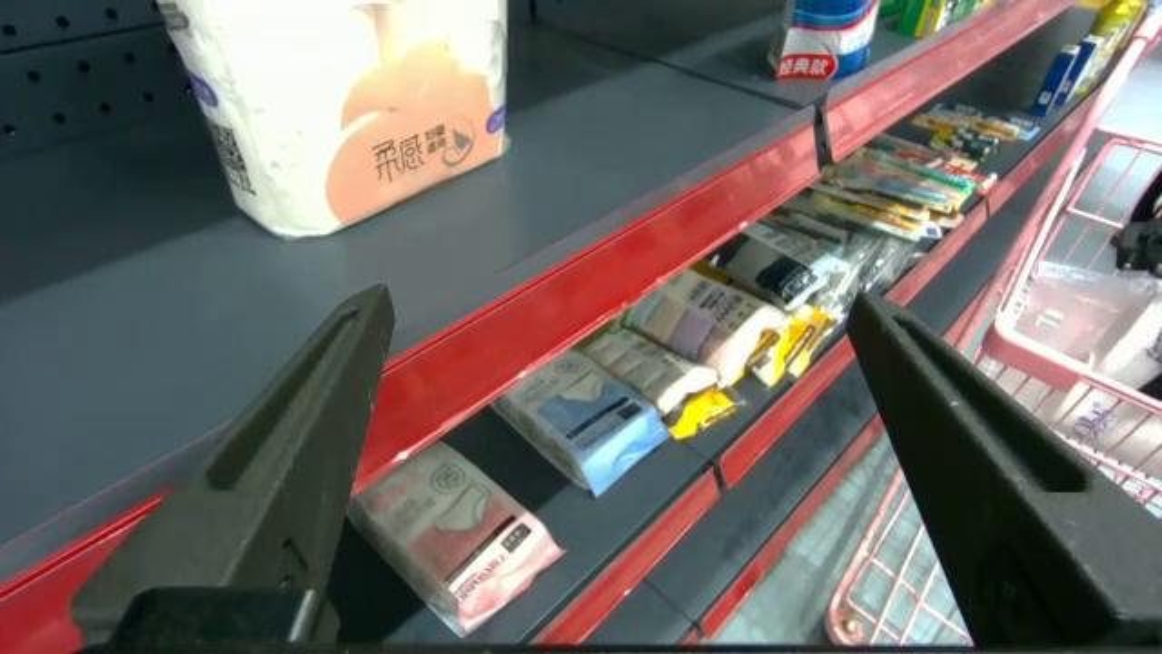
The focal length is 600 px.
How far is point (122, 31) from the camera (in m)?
0.384
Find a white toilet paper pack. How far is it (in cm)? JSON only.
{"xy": [349, 88], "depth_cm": 27.2}
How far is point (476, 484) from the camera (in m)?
0.647
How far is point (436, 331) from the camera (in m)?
0.261
